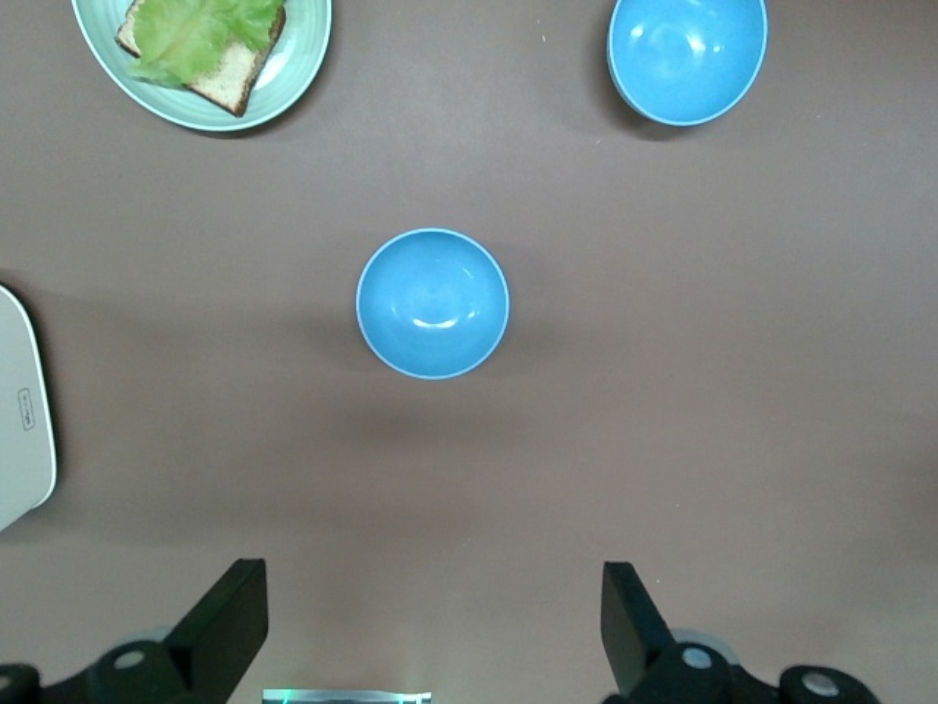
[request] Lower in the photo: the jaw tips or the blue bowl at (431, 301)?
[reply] the jaw tips
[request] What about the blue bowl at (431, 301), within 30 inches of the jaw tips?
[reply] yes
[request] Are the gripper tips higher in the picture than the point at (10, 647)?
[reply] yes
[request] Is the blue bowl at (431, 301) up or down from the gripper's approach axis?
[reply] up
